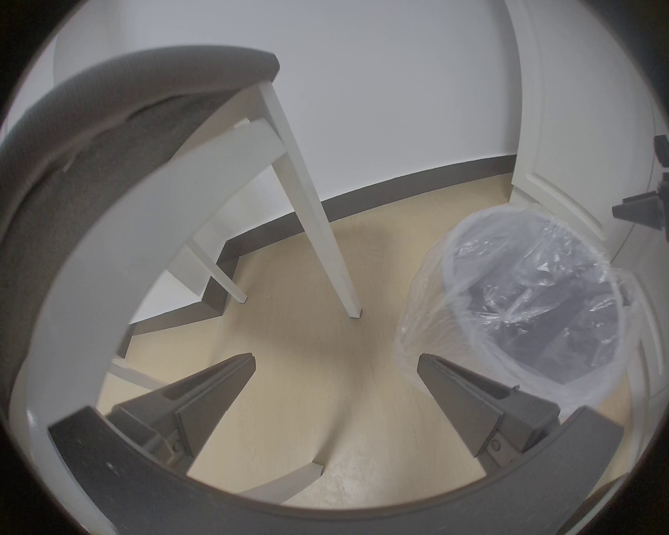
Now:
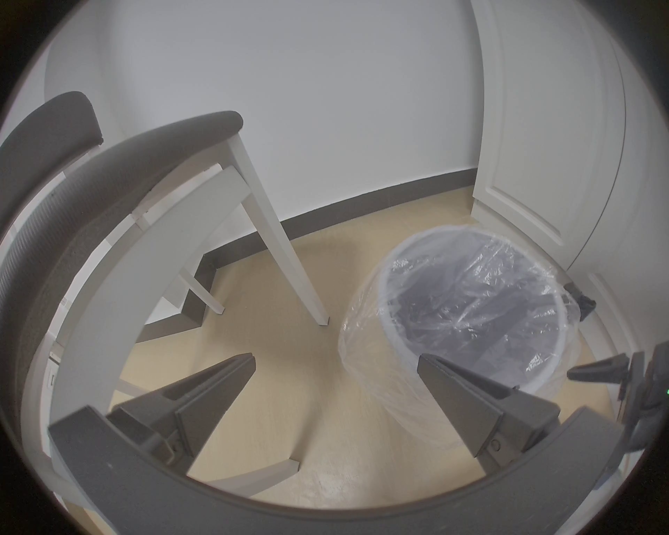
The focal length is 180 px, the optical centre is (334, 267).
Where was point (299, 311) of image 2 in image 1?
[329, 301]
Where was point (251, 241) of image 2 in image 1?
[277, 227]
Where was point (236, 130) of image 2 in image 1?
[269, 75]
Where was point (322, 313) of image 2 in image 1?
[355, 304]
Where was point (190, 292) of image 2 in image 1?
[212, 279]
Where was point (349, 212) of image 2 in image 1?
[381, 198]
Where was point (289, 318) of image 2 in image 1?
[317, 308]
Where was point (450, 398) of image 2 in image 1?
on the gripper
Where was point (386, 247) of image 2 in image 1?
[422, 235]
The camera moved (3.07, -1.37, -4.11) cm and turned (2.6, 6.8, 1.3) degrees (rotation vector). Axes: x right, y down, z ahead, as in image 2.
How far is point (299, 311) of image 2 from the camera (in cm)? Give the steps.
Same point in image 1: (329, 301)
Lens distortion: small
Corrected for the turn = (329, 301) rotated by (-2.6, -6.8, -1.3) degrees = (308, 310)
Disparity in x = 308 - 299 = 9 px, too small to triangulate
Depth by eye ~ 48.3 cm
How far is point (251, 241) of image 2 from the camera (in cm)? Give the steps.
Same point in image 1: (277, 227)
Lens distortion: small
Corrected for the turn = (277, 227) rotated by (-2.6, -6.8, -1.3) degrees = (252, 235)
Disparity in y = 235 - 241 = -6 px, too small to triangulate
Depth by eye ~ 66.9 cm
